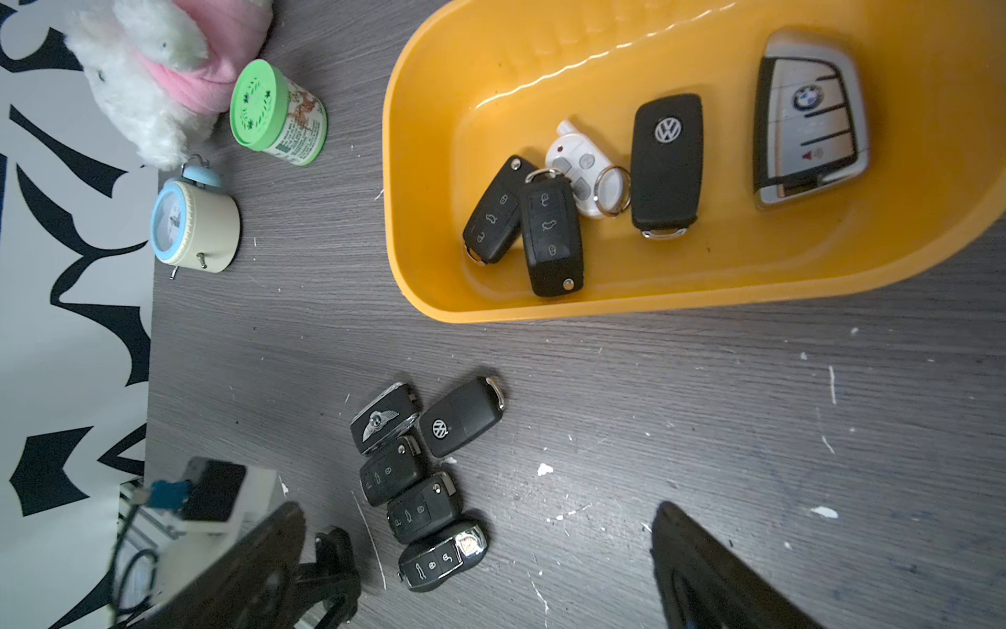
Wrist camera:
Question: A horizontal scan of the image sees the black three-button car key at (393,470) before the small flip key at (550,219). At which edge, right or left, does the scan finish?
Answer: right

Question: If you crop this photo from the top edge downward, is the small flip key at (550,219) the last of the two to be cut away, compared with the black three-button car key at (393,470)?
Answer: no

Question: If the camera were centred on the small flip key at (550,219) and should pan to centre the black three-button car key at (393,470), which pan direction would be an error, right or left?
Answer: right

